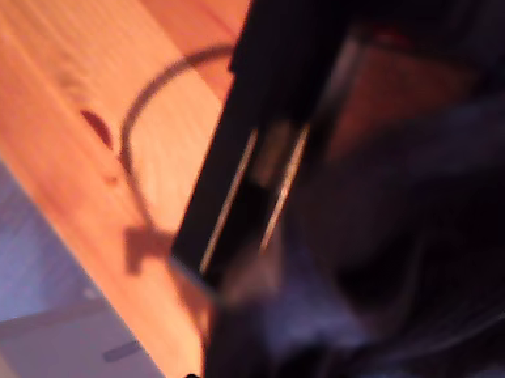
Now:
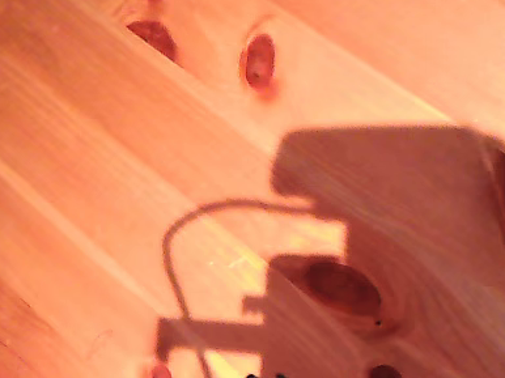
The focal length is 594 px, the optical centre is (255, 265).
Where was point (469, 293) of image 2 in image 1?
out of view
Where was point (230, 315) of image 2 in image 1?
out of view
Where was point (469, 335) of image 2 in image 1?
out of view
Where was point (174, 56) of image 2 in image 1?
out of view
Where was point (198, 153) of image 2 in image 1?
out of view
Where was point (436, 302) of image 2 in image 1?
out of view
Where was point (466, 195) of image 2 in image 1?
out of view
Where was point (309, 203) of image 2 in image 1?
out of view
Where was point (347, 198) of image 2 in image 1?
out of view
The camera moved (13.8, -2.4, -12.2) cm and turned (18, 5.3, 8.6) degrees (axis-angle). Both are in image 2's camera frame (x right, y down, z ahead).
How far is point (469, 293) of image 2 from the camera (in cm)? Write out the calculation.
In image 1: out of view, so can't triangulate
Estimated depth ≈ 24.1 cm
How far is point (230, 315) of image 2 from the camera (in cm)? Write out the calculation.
In image 1: out of view, so can't triangulate
Estimated depth ≈ 27.3 cm
